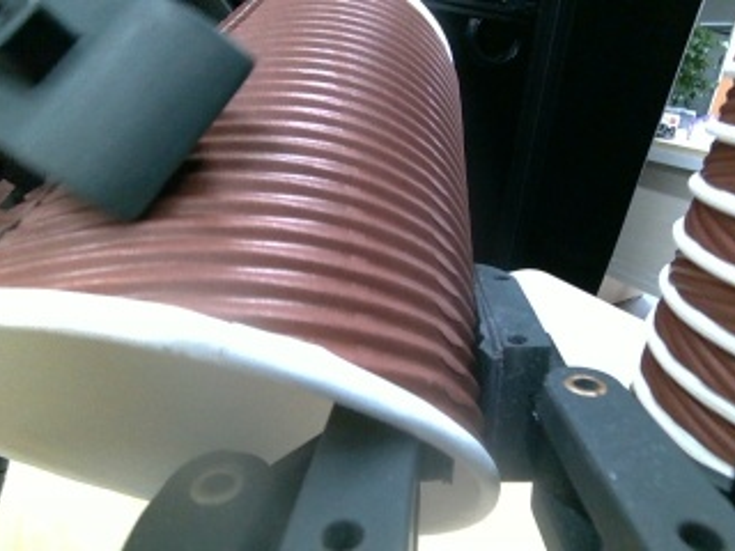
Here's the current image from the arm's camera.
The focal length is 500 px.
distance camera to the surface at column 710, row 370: 11 cm
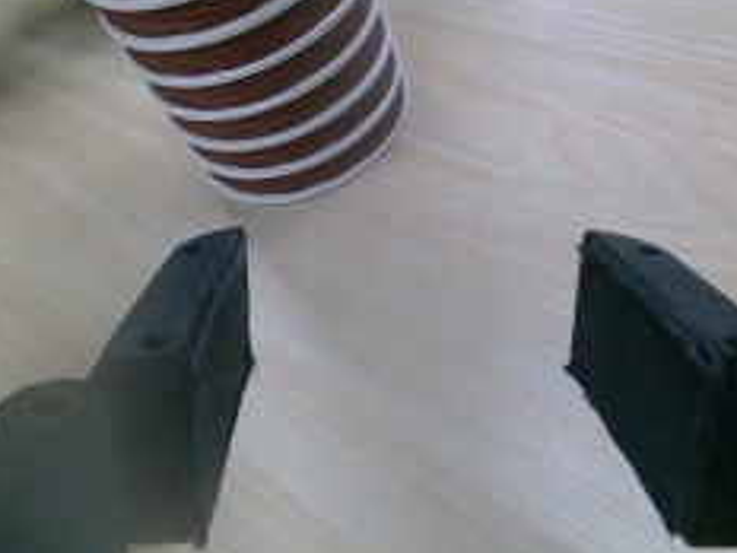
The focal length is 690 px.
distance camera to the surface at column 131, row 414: 7 cm
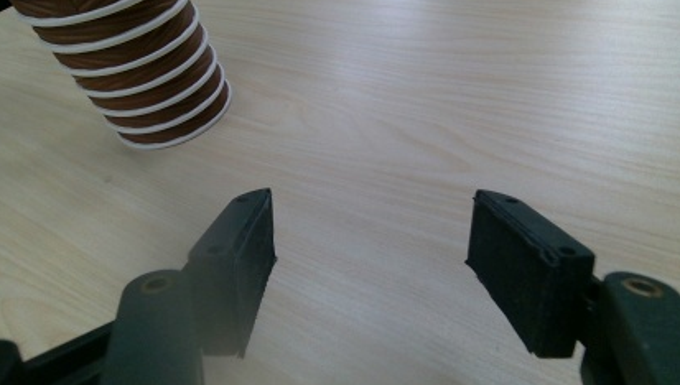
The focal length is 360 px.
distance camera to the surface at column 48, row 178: 24 cm
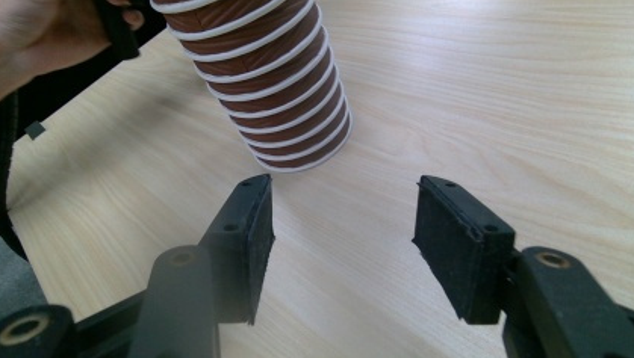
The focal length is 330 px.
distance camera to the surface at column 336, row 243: 20 cm
